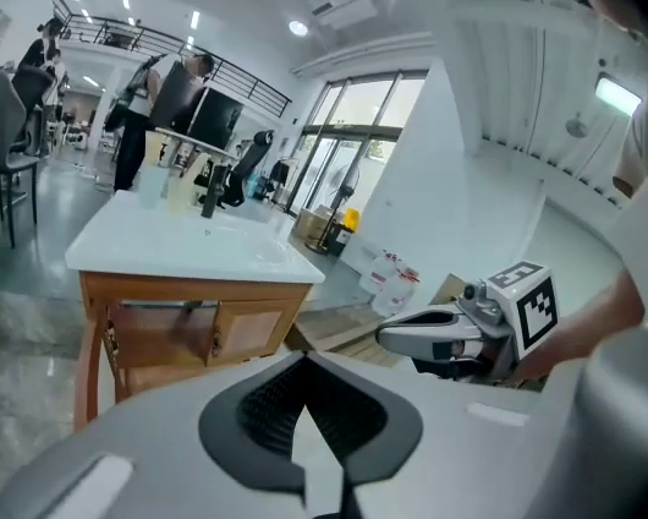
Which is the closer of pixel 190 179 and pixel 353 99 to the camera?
pixel 190 179

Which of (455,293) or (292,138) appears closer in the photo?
(455,293)

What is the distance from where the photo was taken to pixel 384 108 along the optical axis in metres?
3.223

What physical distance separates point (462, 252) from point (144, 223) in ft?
9.538

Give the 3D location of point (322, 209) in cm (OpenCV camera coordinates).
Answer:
(-2.6, -94.5, 346.9)

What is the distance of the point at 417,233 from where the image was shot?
8.319 ft

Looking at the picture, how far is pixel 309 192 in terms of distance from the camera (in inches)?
170.39

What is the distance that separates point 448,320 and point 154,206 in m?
0.699

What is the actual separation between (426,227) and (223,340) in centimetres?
275.1

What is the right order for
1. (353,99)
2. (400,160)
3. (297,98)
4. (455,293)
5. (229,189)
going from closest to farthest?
1. (229,189)
2. (455,293)
3. (400,160)
4. (353,99)
5. (297,98)

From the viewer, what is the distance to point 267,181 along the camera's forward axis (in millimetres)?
4885

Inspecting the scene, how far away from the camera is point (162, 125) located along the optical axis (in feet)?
2.616

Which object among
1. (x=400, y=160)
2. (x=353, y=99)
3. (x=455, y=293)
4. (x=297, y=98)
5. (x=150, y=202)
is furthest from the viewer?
(x=297, y=98)

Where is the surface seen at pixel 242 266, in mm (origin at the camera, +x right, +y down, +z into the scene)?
(-175, 14, 373)

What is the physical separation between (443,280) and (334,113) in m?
4.550

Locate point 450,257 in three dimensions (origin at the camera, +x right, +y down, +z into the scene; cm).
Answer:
(169.2, -3.3, 226.4)

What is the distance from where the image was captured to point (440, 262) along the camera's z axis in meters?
2.335

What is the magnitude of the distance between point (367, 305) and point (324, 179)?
321.6 cm

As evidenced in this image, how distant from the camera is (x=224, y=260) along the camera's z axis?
35.7 centimetres

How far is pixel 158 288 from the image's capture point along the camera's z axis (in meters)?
0.260

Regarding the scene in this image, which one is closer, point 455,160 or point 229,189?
point 229,189

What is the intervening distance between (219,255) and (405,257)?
266.0 centimetres

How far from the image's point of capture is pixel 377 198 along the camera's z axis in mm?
2926
